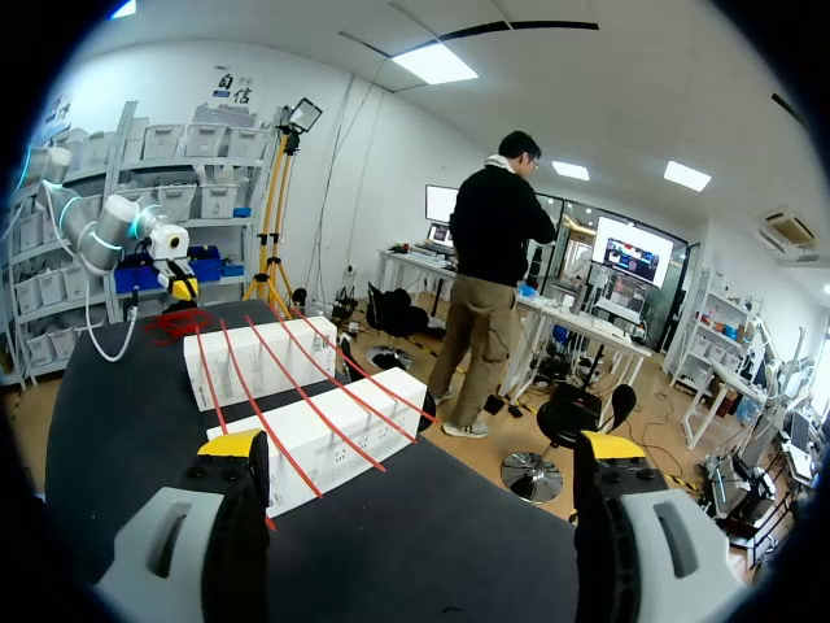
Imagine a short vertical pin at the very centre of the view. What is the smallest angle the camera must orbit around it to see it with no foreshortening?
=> Approx. 19°
